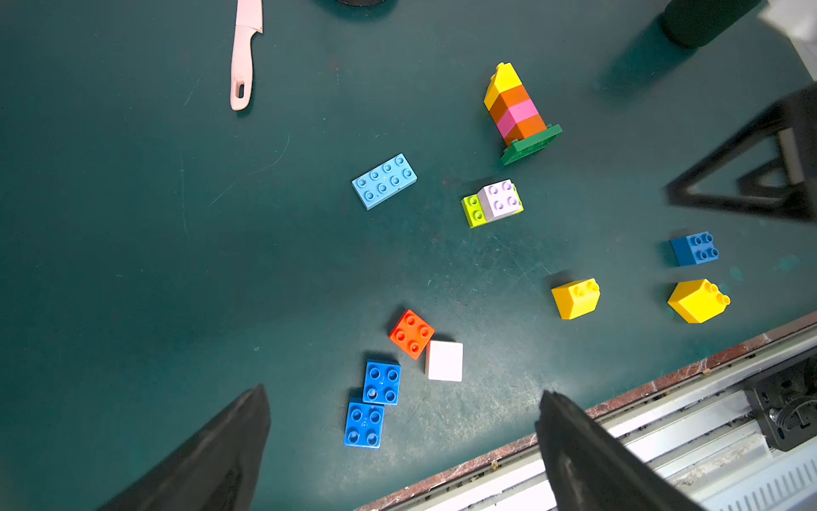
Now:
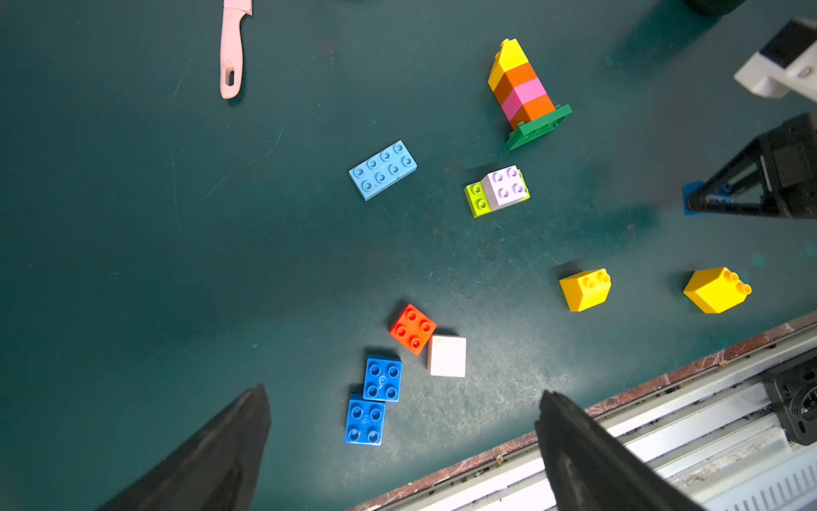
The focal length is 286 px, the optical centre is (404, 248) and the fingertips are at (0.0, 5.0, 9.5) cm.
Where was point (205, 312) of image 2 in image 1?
[208, 314]
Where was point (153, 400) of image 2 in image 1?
[153, 401]
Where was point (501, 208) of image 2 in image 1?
[496, 219]
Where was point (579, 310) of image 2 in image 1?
[570, 318]
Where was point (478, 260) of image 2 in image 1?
[474, 268]
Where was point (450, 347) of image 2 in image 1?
[448, 352]
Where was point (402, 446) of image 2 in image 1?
[400, 449]
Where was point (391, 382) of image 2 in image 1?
[390, 385]
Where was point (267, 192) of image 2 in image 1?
[272, 199]
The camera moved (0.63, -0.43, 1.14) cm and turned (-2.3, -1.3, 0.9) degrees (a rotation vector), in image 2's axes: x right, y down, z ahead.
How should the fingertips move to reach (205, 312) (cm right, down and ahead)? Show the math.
Match in image 1: (208, 314)
Lens distortion: small
Without the rotation = (208, 314) rotated by (2.3, 1.3, -0.9) degrees = (220, 304)
Disparity in x = 220 - 205 = 15 px
Pixels from centre = 220 - 404 = -184 px
Depth = (focal length * move right - pixels from centre * move ahead) / disparity = (286 * 0.63 - (-184) * 1.14) / 15 = (180.18 - (-209.76)) / 15 = 389.94 / 15 = 26.0 cm
Right of the camera ~ -18.1 cm
Down from the camera ~ 5.4 cm
From the fingertips = (right, down, depth) - fingertips = (-18.1, 5.4, 26.0) - (0.0, 5.0, 9.5) = (-18.1, 0.4, 16.5) cm
Between the fingers? no
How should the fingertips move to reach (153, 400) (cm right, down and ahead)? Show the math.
Match in image 1: (153, 401)
Lens distortion: small
Without the rotation = (153, 401) rotated by (2.3, 1.3, -0.9) degrees = (171, 388)
Disparity in x = 171 - 153 = 18 px
Pixels from centre = 171 - 404 = -233 px
Depth = (focal length * move right - pixels from centre * move ahead) / disparity = (286 * 0.63 - (-233) * 1.14) / 18 = (180.18 - (-265.62)) / 18 = 445.8 / 18 = 24.8 cm
Right of the camera ~ -21.8 cm
Down from the camera ~ 12.4 cm
From the fingertips = (right, down, depth) - fingertips = (-21.8, 12.4, 24.8) - (0.0, 5.0, 9.5) = (-21.8, 7.4, 15.3) cm
Between the fingers? no
